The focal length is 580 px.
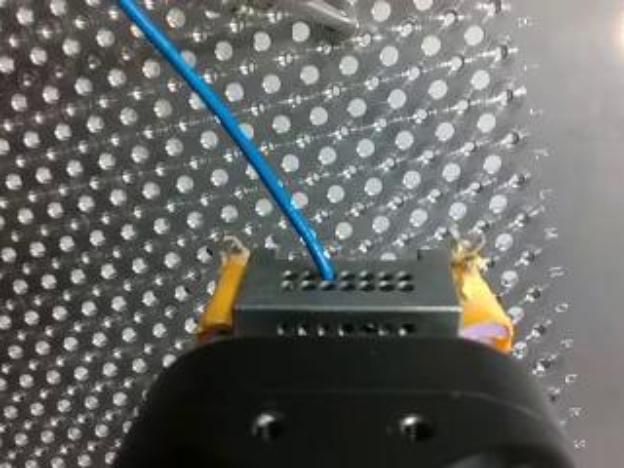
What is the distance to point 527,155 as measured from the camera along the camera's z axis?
0.28m

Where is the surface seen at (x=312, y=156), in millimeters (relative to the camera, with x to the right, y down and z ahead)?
(1, -40, 301)

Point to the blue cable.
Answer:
[227,125]

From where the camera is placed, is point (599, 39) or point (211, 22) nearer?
point (599, 39)

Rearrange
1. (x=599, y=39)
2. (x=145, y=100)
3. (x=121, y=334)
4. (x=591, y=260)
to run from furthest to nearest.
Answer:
(x=121, y=334) → (x=145, y=100) → (x=591, y=260) → (x=599, y=39)

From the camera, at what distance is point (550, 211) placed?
28.3cm

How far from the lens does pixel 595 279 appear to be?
0.29 metres

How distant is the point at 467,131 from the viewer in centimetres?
28.1

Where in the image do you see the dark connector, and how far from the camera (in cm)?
[348,295], 11.0 cm

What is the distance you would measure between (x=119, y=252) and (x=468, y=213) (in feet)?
0.65

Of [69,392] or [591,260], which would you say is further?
[69,392]

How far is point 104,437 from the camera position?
1.244ft

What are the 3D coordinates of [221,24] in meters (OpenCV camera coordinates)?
(-0.044, -0.103, 0.293)

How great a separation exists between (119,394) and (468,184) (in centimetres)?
24.8

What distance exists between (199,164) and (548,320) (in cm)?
20.1

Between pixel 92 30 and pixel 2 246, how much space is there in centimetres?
14.0

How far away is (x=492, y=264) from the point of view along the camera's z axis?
29.6 centimetres

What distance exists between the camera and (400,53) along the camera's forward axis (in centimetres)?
27.8

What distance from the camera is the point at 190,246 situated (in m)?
0.33
